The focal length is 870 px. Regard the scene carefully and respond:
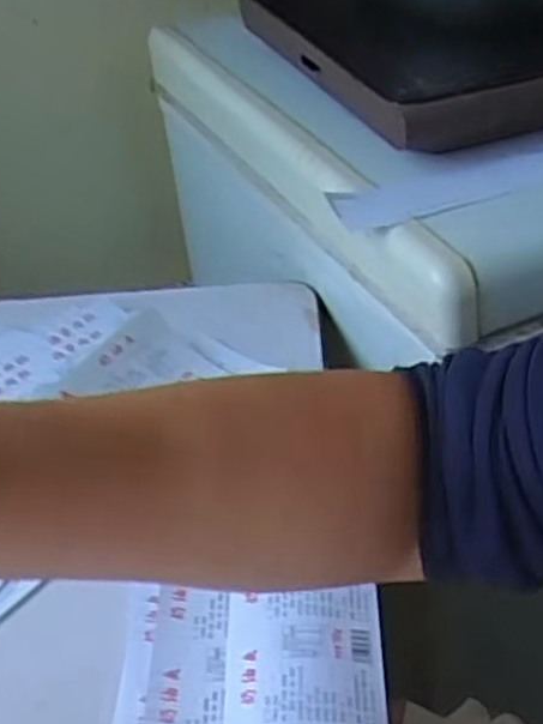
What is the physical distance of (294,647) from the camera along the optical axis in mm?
419

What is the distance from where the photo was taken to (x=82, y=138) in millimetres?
1034

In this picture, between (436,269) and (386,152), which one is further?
(386,152)

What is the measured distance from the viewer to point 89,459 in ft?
0.868

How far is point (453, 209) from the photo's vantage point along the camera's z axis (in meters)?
0.556

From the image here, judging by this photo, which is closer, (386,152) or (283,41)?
(386,152)

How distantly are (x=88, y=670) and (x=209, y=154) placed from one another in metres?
0.505

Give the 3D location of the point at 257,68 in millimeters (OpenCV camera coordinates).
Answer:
(-9, -232, 721)

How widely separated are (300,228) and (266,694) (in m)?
0.371

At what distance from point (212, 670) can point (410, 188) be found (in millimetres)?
327

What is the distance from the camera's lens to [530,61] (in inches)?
26.92

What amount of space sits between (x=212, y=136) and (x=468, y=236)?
313mm

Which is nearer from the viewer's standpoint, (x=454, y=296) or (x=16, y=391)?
(x=454, y=296)

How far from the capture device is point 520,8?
0.634 m

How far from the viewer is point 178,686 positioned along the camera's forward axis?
0.414 metres

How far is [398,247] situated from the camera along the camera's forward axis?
54.3 cm

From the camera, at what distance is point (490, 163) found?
598mm

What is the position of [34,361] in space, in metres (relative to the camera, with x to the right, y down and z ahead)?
(-0.163, 0.001, 0.624)

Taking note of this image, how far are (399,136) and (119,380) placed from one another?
24.6 cm

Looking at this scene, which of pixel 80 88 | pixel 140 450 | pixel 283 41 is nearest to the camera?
pixel 140 450

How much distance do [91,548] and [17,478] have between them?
0.041 metres

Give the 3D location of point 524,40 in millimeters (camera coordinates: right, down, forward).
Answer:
(192, -241, 662)

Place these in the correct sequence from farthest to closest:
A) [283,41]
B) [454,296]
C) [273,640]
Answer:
[283,41]
[454,296]
[273,640]
